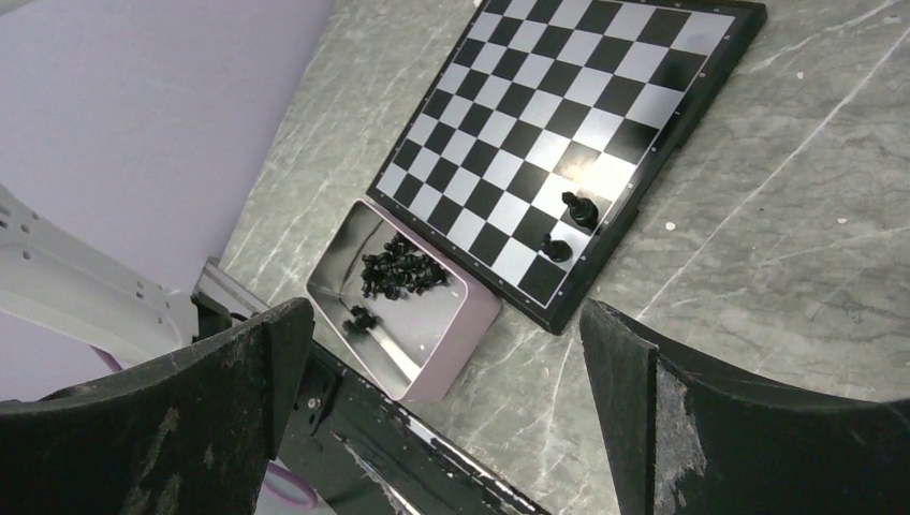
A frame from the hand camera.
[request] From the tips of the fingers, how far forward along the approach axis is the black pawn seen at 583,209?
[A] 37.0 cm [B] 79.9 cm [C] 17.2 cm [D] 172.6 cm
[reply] [C]
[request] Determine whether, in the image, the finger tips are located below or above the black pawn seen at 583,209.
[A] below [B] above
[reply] [A]
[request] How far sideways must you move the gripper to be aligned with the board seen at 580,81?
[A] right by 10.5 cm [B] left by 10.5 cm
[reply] [A]
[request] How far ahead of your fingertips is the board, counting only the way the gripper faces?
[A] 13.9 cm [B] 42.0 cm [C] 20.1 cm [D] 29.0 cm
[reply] [D]
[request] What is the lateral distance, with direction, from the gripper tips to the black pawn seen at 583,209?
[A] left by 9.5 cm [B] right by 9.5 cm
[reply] [B]
